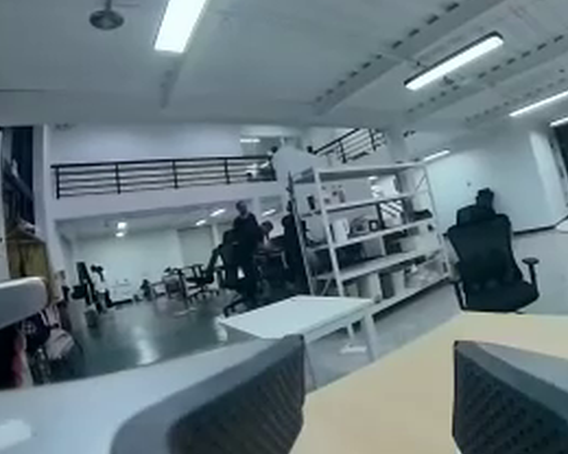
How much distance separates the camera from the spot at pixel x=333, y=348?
10.8 ft, roughly.

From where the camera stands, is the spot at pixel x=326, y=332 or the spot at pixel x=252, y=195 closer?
Pretty sure it's the spot at pixel x=326, y=332.

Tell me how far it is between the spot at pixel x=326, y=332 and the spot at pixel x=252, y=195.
Just about 14.2 ft.

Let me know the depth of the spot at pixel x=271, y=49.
It's roughly 9.1 ft from the lens.

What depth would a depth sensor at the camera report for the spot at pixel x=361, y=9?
7.5 ft or so.

